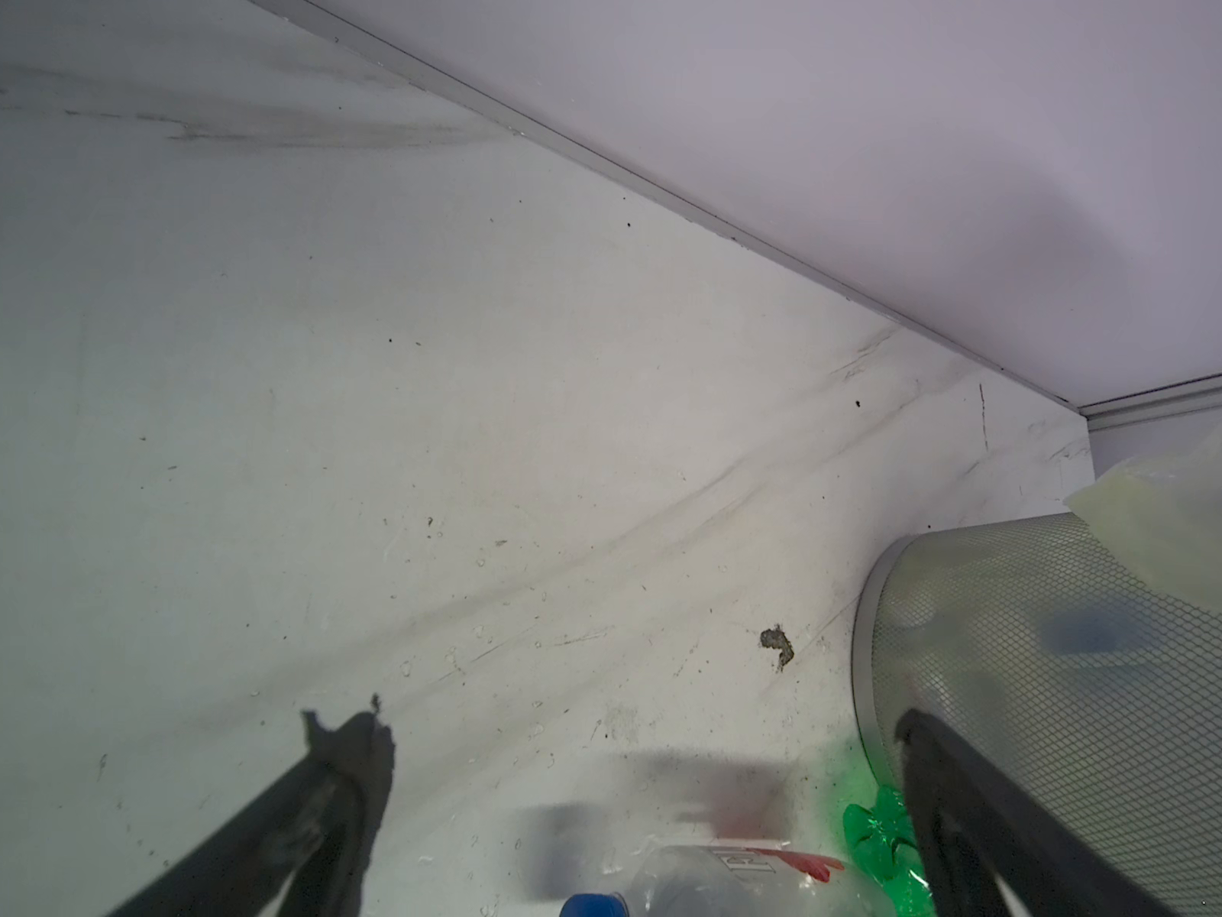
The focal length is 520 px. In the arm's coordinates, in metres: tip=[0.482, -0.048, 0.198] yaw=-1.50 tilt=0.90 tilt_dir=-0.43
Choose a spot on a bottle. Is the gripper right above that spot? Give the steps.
Bottle: pixel (690, 880)
Going straight down, the gripper lands at: (456, 666)
Error right in the picture ≈ 0.129 m
Error up in the picture ≈ -0.105 m
Picture right, in the arm's axes = (cos(yaw), sin(yaw)) = (cos(-1.50), sin(-1.50)) = (0.071, -0.997)
Picture up, in the arm's axes = (-sin(yaw), cos(yaw)) = (0.997, 0.071)
Move = error right × picture right + error up × picture up = 0.129 × (0.071, -0.997) + (-0.105) × (0.997, 0.071) = (-0.096, -0.136) m
Target = tip + move = (0.482, -0.048) + (-0.096, -0.136) = (0.386, -0.184) m
Distance to move = √((-0.096)² + (-0.136)²) = 0.166 m
Lined up (within 0.02 m)? 0.166 ≥ 0.02, so no
